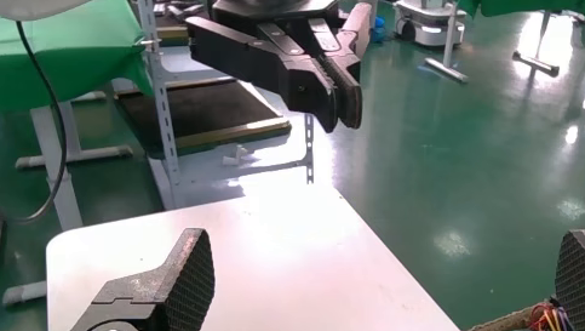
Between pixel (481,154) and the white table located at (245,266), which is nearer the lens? Should be the white table located at (245,266).
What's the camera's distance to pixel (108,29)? Its depth is about 1.43 m.
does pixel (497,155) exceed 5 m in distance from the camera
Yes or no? no
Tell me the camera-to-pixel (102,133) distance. Close to 2.49 m.
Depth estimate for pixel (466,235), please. Roughly 1.97 m.
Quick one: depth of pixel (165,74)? Close to 1.51 m.
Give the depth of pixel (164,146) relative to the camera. About 1.67 m from the camera.
